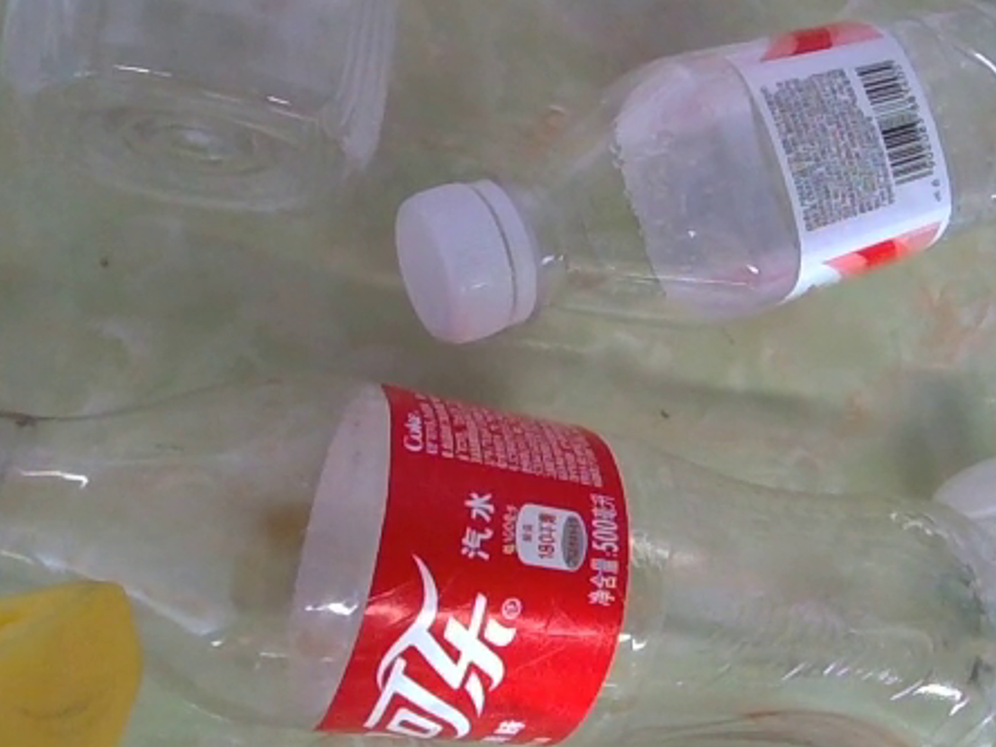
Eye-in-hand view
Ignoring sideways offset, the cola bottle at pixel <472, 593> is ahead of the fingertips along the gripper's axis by 32 mm.
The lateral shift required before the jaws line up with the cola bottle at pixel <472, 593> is 16 mm left.
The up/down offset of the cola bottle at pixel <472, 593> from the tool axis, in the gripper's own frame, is 39 mm down.
